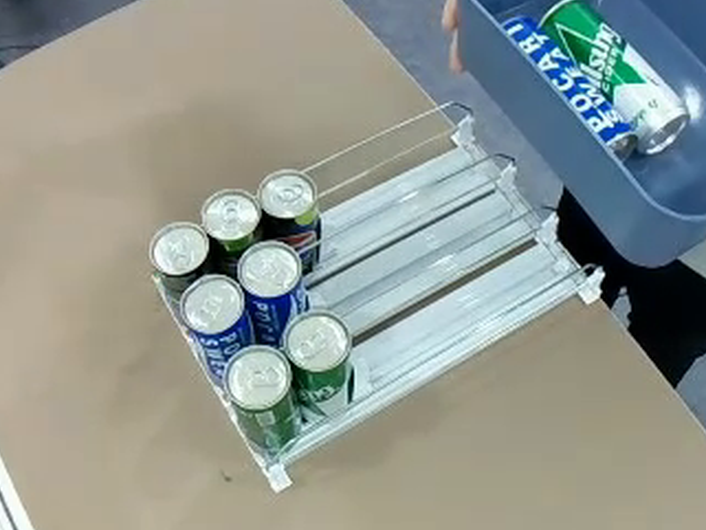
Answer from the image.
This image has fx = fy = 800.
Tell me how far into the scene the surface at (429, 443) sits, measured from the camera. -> 71.0 cm.
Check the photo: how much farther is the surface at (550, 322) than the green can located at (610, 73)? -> 14.6 cm.
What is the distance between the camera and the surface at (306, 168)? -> 86.4 cm.
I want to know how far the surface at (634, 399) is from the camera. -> 72.8 cm.
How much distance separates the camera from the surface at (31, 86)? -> 93.9 cm.
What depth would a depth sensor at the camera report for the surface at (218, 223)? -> 67.8 cm.
